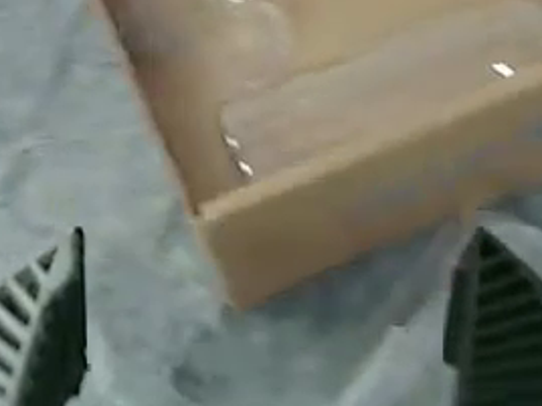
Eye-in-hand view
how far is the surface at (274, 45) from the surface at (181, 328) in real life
11.3 cm.
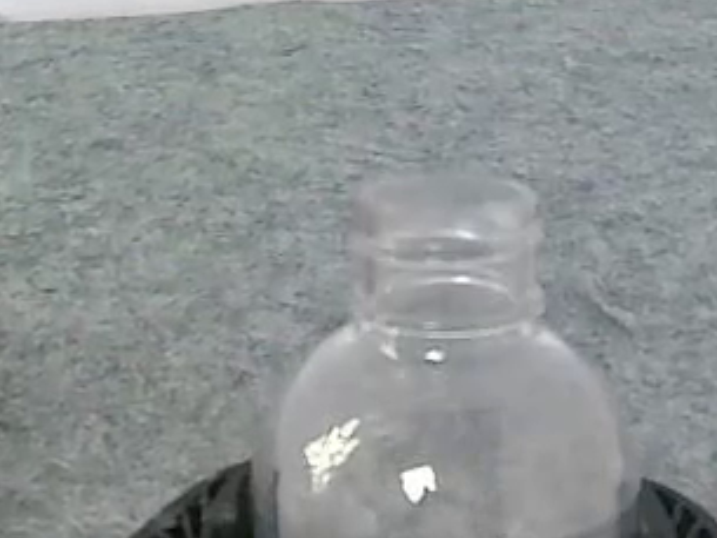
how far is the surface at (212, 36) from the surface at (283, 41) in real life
2.7 cm.
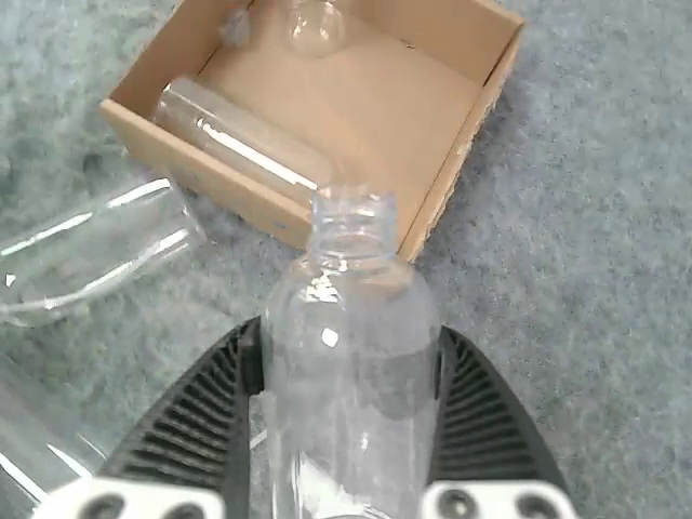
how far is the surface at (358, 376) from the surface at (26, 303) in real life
20.9 cm.
